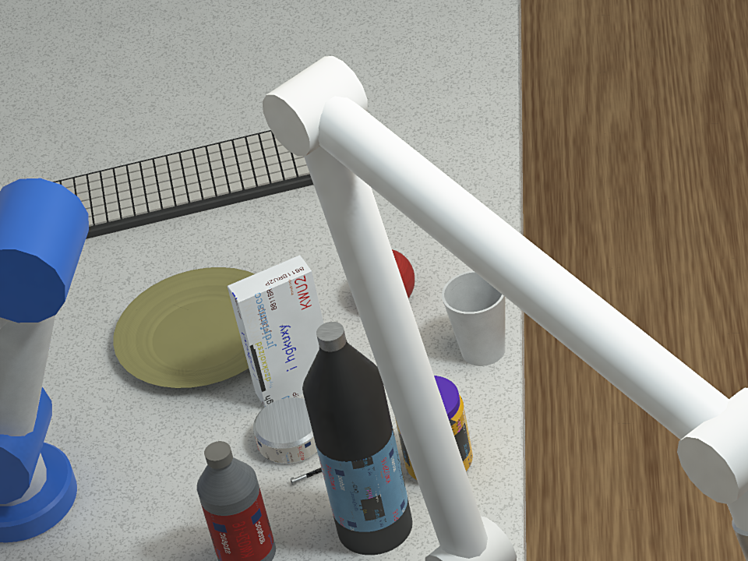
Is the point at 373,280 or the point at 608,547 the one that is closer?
the point at 373,280

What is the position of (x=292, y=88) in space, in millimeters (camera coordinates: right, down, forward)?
(-75, -176, 2104)

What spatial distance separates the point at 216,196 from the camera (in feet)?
10.26

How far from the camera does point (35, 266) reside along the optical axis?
7.939 ft

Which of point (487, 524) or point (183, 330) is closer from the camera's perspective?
point (487, 524)

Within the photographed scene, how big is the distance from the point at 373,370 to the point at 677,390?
2.101 feet

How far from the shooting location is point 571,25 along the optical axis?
14.659 feet

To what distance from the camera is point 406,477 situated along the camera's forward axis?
269.9 cm

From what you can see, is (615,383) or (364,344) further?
(364,344)

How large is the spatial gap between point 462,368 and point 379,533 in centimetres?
30.8

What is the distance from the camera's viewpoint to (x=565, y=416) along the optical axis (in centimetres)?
367.8

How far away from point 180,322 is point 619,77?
5.237 feet

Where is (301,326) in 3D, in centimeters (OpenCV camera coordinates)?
(-8.8, 5.5, 276.6)

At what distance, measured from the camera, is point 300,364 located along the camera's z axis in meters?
2.80

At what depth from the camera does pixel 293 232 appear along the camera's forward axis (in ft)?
10.06

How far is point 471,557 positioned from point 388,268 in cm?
36.6

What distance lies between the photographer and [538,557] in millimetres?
3465

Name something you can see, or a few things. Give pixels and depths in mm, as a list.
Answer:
- bottle (356,446): 2499 mm
